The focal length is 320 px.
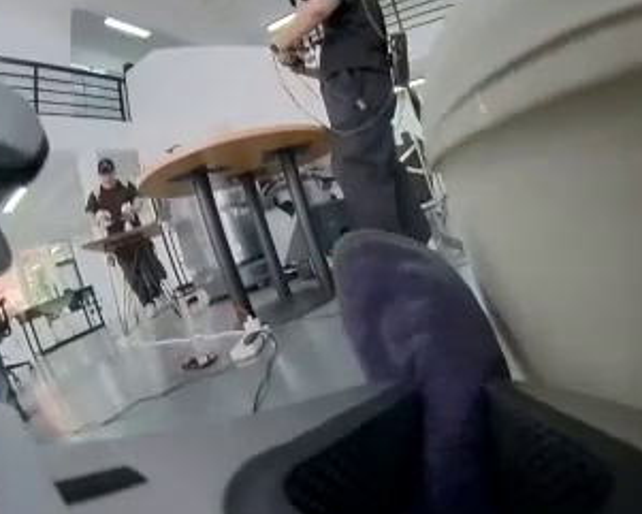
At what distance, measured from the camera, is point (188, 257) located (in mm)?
2880

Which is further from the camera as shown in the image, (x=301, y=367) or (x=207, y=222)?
(x=207, y=222)

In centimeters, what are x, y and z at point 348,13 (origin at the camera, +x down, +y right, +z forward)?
(-111.0, 4.8, 127.8)

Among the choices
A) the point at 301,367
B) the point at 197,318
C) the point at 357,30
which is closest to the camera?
the point at 301,367

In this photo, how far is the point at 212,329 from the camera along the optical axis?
1842mm

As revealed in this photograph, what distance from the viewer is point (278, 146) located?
1.430 meters

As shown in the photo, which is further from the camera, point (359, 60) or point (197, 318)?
point (197, 318)

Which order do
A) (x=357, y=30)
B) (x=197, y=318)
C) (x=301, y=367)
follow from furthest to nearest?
(x=197, y=318) > (x=357, y=30) > (x=301, y=367)

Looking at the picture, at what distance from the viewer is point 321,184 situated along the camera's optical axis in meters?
2.252

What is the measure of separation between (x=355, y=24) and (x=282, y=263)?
160.3 cm

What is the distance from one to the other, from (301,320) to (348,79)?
1.046 metres

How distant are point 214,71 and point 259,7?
14.149 ft

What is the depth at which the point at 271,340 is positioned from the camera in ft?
4.161

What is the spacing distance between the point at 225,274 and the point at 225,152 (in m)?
0.534

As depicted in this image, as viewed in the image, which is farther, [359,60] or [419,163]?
[419,163]

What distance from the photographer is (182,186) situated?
164.6cm

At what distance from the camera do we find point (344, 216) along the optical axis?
7.978ft

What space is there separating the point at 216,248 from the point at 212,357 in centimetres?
46.6

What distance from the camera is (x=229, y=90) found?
160.07 inches

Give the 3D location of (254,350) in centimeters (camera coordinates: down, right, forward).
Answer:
(32.1, -23.6, 116.6)

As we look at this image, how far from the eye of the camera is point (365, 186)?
1.387 metres

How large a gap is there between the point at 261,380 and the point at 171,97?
4828 millimetres

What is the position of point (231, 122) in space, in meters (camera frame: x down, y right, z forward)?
(-1.659, -1.213, 4.108)
